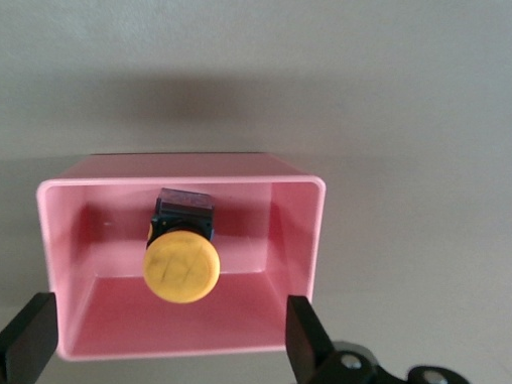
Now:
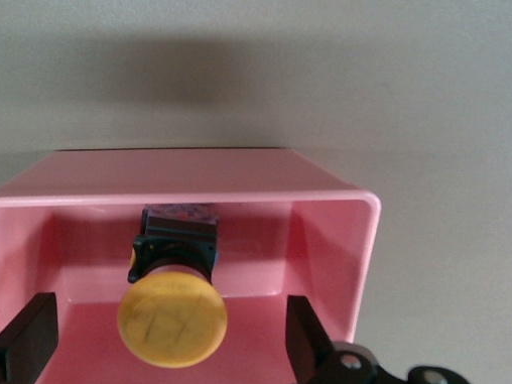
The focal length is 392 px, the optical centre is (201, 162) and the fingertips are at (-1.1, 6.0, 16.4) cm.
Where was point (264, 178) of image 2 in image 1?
[244, 170]
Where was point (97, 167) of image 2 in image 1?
[125, 164]
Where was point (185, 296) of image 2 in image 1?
[190, 247]
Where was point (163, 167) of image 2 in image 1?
[173, 164]
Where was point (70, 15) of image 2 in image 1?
[105, 55]
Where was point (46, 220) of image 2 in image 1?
[83, 207]
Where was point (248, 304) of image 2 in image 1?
[238, 279]
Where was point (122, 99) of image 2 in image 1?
[142, 115]
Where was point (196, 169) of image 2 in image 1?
[196, 165]
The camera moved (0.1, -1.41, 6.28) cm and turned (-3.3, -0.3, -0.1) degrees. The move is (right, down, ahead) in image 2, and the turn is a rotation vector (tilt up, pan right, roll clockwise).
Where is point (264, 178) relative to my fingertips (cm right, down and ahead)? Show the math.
In image 1: (244, 170)
Lens distortion: small
Corrected for the turn = (244, 170) rotated by (3.3, 0.3, 0.1) degrees = (246, 147)
Shift in y = 147 − 178 = -31 px
Pixels from centre = 147 − 162 = -15 px
Depth = (focal length × move down − pixels from centre × move ahead) ÷ shift = (392 × (-1.41) − (-15) × 6.28) ÷ (-31) = (-552.72 − (-94.2)) ÷ (-31) = -458.52 ÷ (-31) = 14.8 cm
Right of the camera = (x − centre x) × depth ÷ focal length = (264 − 201) × 14.8 ÷ 392 = 2.4 cm
Down from the camera = (y − centre y) × depth ÷ focal length = (178 − 162) × 14.8 ÷ 392 = 0.6 cm
Offset = (right, down, depth) − fingertips = (2.4, 0.6, 14.8) − (-1.1, 6.0, 16.4) = (3.5, -5.4, -1.6) cm
Between the fingers? no
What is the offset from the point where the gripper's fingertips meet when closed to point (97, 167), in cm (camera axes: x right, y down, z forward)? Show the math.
In image 1: (125, 164)
Lens distortion: small
Corrected for the turn = (125, 164) rotated by (3.3, 0.3, 0.1) degrees = (127, 141)
Shift in x = 127 − 97 = 30 px
Pixels from centre = 127 − 201 = -74 px
Depth = (focal length × move right − pixels from centre × move ahead) ÷ shift = (392 × 0.1 − (-74) × 6.28) ÷ 30 = (39.2 − (-464.72)) ÷ 30 = 503.92 ÷ 30 = 16.8 cm
Right of the camera = (x − centre x) × depth ÷ focal length = (97 − 201) × 16.8 ÷ 392 = -4.5 cm
Down from the camera = (y − centre y) × depth ÷ focal length = (167 − 162) × 16.8 ÷ 392 = 0.2 cm
Offset = (right, down, depth) − fingertips = (-4.5, 0.2, 16.8) − (-1.1, 6.0, 16.4) = (-3.4, -5.8, 0.4) cm
Between the fingers? no
